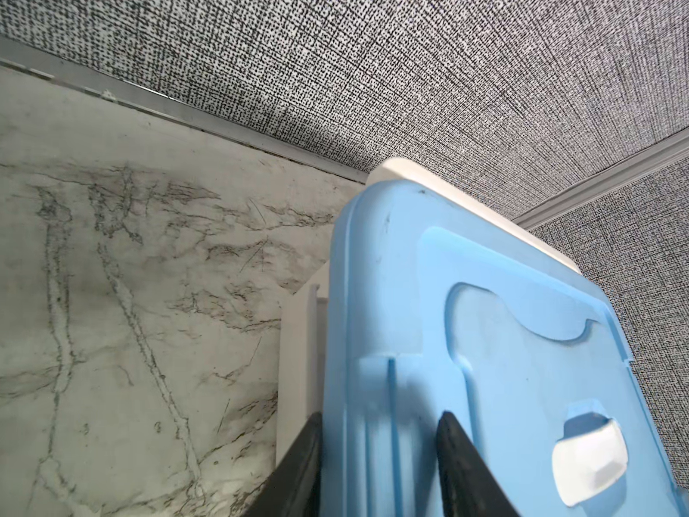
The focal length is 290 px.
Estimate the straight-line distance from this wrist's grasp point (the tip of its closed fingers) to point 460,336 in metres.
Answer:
0.054

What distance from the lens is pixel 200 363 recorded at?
0.736ft

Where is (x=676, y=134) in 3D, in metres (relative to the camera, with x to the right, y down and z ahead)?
(0.636, -0.224, 0.481)

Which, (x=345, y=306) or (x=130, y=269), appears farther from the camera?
(x=130, y=269)

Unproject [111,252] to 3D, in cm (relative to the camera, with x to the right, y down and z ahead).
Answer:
(-15.8, -0.4, 22.2)

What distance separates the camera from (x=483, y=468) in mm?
66

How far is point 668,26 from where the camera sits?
303 mm

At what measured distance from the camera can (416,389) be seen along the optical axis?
3.55 inches

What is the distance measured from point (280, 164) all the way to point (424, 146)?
22.8cm

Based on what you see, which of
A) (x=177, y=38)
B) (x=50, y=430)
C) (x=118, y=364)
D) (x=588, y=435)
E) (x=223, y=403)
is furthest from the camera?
(x=177, y=38)

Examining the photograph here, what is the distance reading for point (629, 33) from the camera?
309 mm

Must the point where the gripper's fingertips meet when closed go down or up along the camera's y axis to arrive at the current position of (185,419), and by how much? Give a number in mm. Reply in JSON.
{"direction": "down", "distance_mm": 49}

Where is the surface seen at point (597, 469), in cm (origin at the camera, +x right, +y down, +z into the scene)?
(14.6, 11.4, 14.6)

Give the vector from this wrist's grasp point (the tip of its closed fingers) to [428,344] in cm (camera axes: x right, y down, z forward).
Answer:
(2.2, -2.2, 1.7)

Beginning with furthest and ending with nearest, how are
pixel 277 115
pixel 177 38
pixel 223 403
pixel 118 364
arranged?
1. pixel 277 115
2. pixel 177 38
3. pixel 223 403
4. pixel 118 364

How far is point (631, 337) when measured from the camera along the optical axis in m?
0.529

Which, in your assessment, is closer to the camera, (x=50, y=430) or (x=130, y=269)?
(x=50, y=430)

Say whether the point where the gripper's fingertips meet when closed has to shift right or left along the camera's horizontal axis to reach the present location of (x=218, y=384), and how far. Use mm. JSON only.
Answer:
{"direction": "left", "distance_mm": 102}

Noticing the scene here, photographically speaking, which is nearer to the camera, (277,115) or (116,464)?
(116,464)

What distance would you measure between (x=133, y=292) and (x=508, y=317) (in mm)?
245

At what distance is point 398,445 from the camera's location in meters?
0.080

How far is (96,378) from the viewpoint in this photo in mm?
194

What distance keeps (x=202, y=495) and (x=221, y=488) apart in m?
0.011

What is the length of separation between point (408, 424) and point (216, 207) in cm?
25.0

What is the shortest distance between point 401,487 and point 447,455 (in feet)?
0.052

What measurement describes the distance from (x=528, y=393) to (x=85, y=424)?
24.7cm

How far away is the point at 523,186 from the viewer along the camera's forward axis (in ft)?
1.929
